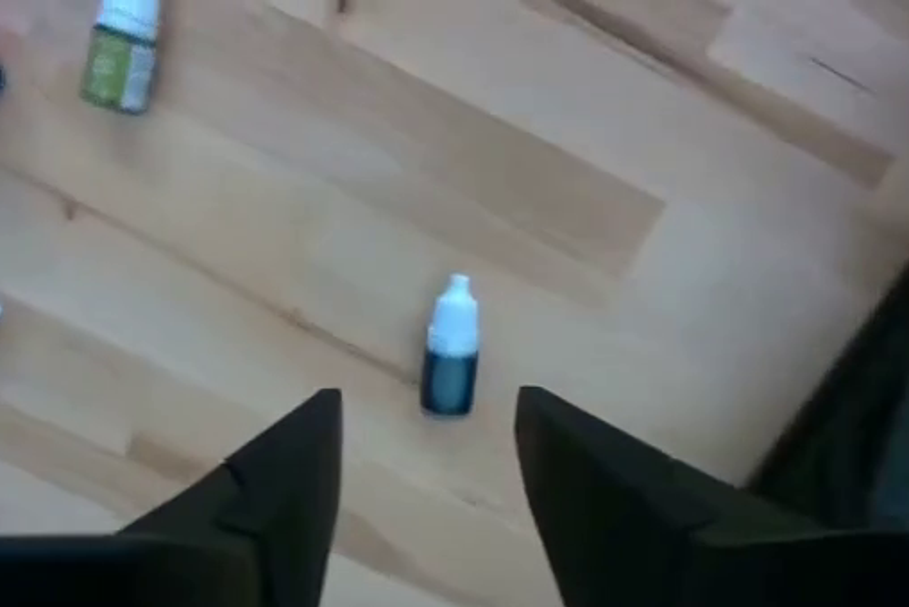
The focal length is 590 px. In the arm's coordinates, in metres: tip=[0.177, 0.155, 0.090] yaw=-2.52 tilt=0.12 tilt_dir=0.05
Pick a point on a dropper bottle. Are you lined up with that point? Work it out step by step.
Dropper bottle: pixel (451, 339)
Spot straight below the gripper: (447, 296)
Error right in the image ~ 0.002 m
Error up in the image ~ -0.015 m
Image right, in the arm's axes = (cos(yaw), sin(yaw)) = (cos(-2.52), sin(-2.52)) = (-0.813, -0.582)
Image up, in the arm's axes = (-sin(yaw), cos(yaw)) = (0.582, -0.813)
Move = error right * image right + error up * image up = 0.002 * (-0.813, -0.582) + (-0.015) * (0.582, -0.813) = (-0.010, 0.011) m
Target = tip + move = (0.177, 0.155) + (-0.010, 0.011) = (0.167, 0.166) m
Length of the move = sqrt((-0.010)**2 + 0.011**2) = 0.015 m
Lined up (within 0.02 m)? 0.015 < 0.02, so yes
